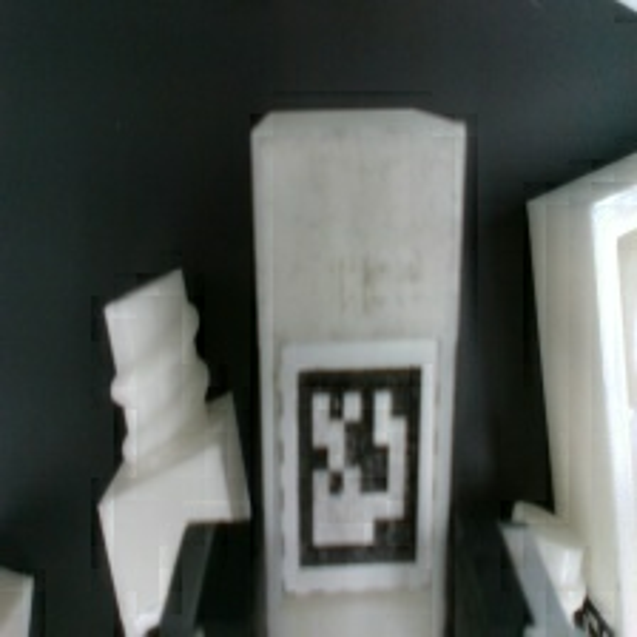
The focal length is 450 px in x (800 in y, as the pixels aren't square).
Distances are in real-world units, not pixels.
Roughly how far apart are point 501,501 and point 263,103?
108 millimetres

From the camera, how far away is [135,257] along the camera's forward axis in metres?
0.14

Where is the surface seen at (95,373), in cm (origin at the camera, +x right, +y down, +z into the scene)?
(-6.9, 1.0, 13.7)

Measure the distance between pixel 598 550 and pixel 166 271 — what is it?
0.14 meters

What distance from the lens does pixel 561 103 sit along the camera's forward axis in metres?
0.14

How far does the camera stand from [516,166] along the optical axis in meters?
0.14

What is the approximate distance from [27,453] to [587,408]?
16.6 cm

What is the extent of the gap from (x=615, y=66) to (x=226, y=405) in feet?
0.45

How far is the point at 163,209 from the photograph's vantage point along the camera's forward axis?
0.14 metres

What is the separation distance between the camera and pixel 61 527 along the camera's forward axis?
140 millimetres

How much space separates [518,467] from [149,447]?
118mm

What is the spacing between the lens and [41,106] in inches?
5.12

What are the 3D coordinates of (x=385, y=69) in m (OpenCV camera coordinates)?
(0.019, -0.042, 0.138)

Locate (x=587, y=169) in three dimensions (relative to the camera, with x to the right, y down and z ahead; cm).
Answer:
(8.6, -2.6, 14.6)

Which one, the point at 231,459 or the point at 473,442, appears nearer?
the point at 231,459

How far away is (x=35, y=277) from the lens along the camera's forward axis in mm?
134

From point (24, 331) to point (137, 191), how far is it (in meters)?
0.04

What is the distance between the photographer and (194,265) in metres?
0.14

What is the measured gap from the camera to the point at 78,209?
0.437 ft
